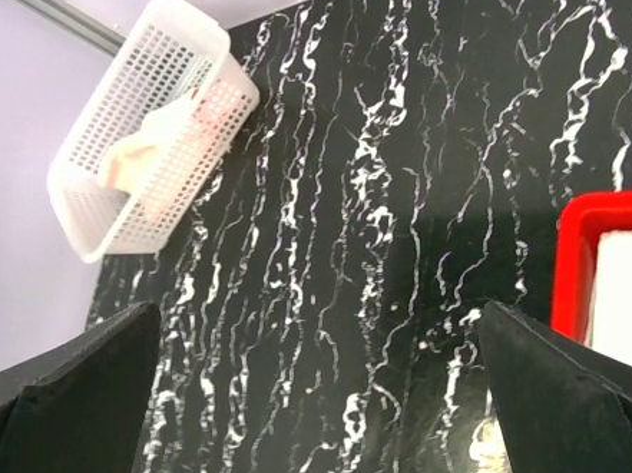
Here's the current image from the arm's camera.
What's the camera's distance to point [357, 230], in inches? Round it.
Approximately 23 inches.
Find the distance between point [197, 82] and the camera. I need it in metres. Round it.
Approximately 0.88 metres.
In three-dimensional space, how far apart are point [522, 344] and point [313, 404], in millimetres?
Approximately 472 millimetres.
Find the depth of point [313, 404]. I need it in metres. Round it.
Approximately 0.57 metres.
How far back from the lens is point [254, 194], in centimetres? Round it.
Approximately 72 centimetres.
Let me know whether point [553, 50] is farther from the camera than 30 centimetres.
Yes.
